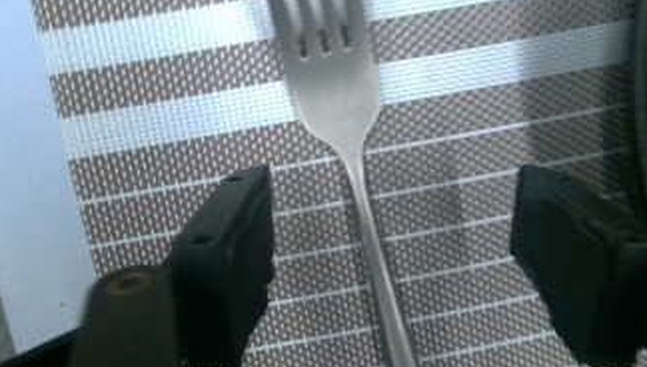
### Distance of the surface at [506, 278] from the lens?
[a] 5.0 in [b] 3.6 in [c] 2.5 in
[a] 5.0 in

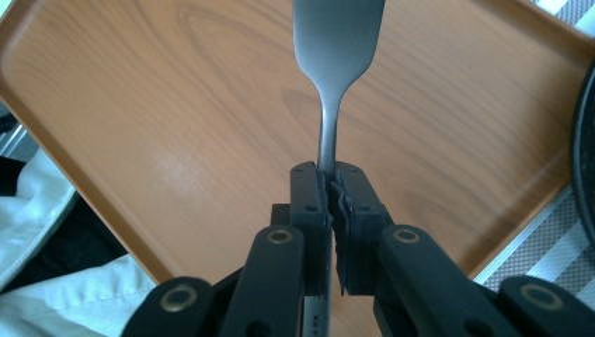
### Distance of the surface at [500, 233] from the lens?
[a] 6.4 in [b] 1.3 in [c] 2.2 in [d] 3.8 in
[a] 6.4 in

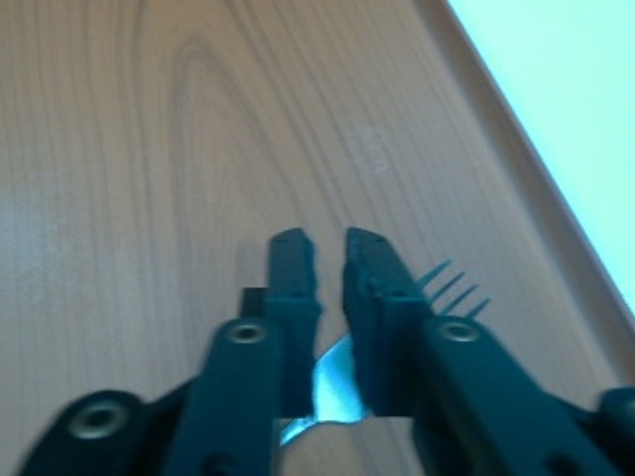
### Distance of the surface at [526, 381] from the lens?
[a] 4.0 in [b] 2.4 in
[b] 2.4 in

